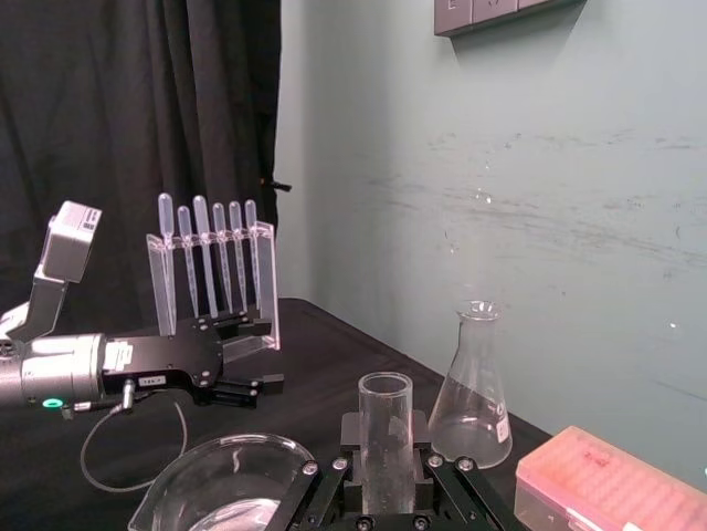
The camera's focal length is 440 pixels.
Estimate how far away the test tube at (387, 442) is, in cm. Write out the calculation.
True size ≈ 1.7 cm
Endpoints: (362, 443), (412, 442)
Apparent size = √((412 − 362)² + (443 − 442)²) = 50 px
Depth = focal length × true size ÷ apparent size = 440 × 1.7 ÷ 50 = 15.0 cm
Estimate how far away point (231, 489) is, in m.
0.28
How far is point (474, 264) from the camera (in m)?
0.86
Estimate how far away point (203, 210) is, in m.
0.56
